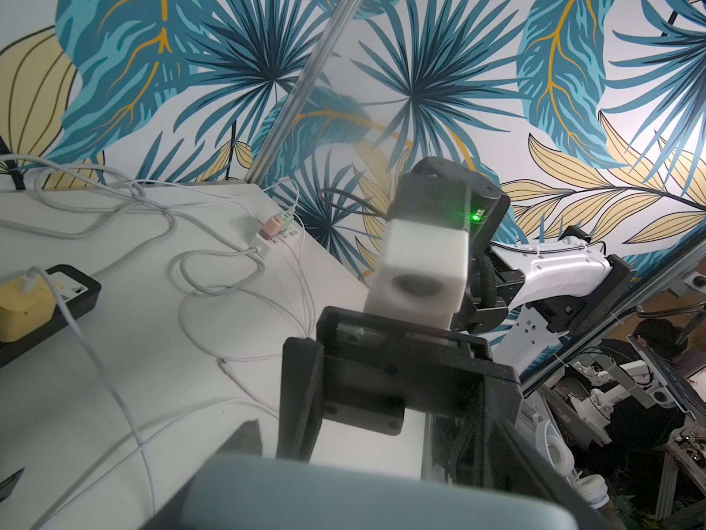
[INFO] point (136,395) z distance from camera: 34 centimetres.
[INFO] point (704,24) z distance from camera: 56 centimetres.
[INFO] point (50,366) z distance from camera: 32 centimetres.
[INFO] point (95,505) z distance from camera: 27 centimetres.
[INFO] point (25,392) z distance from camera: 29 centimetres.
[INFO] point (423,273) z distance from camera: 11 centimetres.
